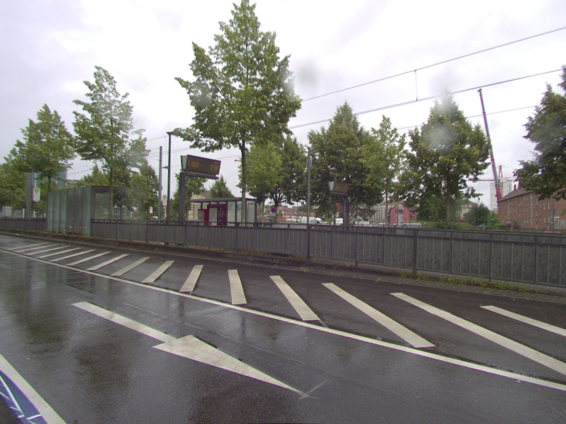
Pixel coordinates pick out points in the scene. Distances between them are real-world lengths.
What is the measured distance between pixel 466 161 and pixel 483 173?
6.58ft

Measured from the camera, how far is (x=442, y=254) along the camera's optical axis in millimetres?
7213

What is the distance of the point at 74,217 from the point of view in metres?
20.3

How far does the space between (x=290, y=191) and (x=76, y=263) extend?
2882cm

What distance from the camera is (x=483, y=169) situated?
29323mm

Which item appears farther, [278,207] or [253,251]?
[278,207]

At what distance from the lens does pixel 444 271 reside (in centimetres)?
713

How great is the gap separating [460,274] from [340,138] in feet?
90.6

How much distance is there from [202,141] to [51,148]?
1643 cm

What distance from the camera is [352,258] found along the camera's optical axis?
28.1 ft

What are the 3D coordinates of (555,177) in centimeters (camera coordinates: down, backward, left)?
(-244, -2537, -1972)

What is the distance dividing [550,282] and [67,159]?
28679mm

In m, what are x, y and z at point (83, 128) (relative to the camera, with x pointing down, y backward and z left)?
(-3.98, -17.38, 9.79)

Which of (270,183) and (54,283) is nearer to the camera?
(54,283)

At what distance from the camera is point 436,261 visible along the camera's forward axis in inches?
285

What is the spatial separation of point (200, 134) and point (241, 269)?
17.5ft

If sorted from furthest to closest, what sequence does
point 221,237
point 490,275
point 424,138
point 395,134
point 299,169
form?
point 299,169 → point 424,138 → point 395,134 → point 221,237 → point 490,275

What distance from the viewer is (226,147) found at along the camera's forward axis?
1276 centimetres

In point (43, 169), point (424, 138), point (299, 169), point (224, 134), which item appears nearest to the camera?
point (224, 134)

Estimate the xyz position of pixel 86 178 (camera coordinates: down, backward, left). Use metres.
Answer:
(-6.57, -72.72, 40.34)

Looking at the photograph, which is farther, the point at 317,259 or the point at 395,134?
the point at 395,134

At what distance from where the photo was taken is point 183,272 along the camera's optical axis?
13189 millimetres

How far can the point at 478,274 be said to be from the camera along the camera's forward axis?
672cm
